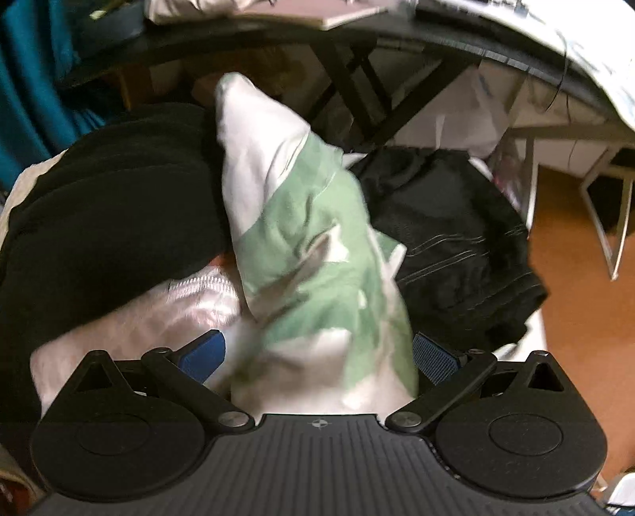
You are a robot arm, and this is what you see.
> What distance is pixel <272, 13> from the camera at?
[A] 89 mm
[B] 165 mm
[C] 304 mm
C
> Calculate the distance from pixel <297, 367> to pixel <272, 13>.
[A] 284 mm
[B] 441 mm
B
> What is the distance between the camera and pixel <166, 279>?
[A] 57 mm
[B] 212 mm
[C] 89 mm
[D] 137 mm
B
